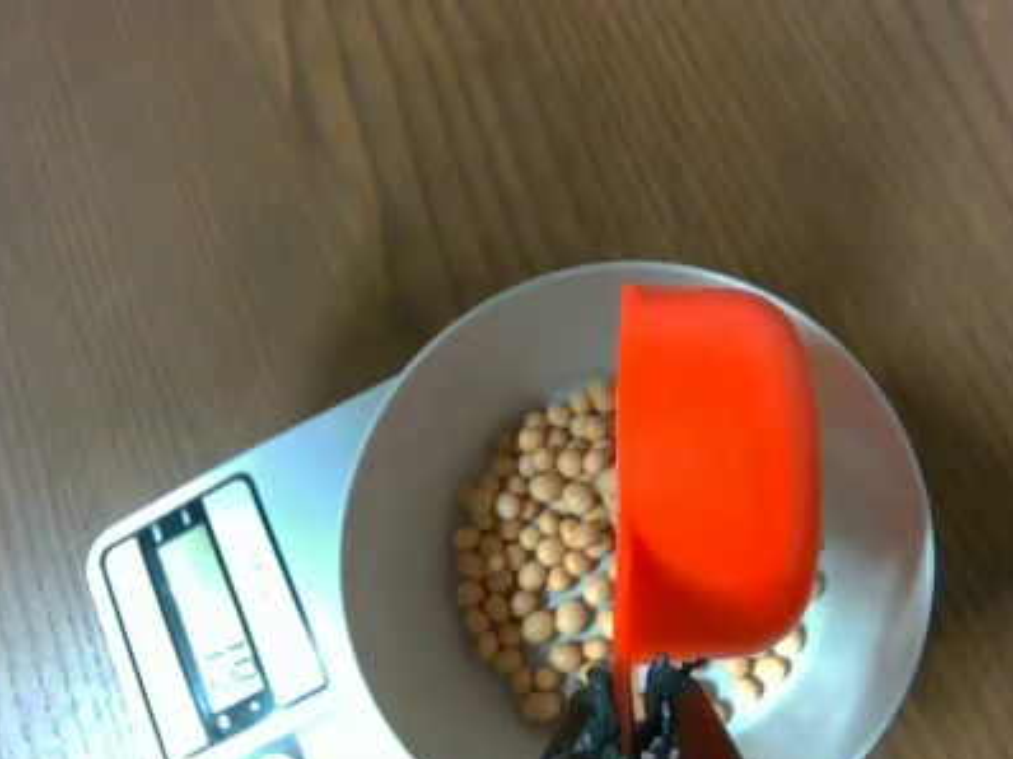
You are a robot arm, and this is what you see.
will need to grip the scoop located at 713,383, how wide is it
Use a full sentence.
Side to side, the width of the scoop located at 713,383 is about 3.0 cm.
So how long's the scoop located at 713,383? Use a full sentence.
Based on the photo, the length of the scoop located at 713,383 is estimated at 5.6 cm.
